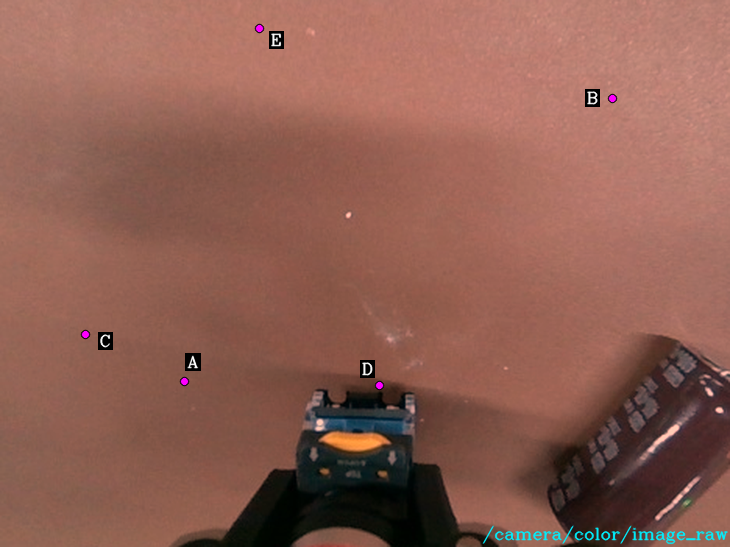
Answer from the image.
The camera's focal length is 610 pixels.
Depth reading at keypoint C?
around 20 centimetres
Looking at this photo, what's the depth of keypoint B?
around 16 centimetres
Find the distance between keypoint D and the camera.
around 19 centimetres
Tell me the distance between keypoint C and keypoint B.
around 17 centimetres
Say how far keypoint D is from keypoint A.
around 6 centimetres
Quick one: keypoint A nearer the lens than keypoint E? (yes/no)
no
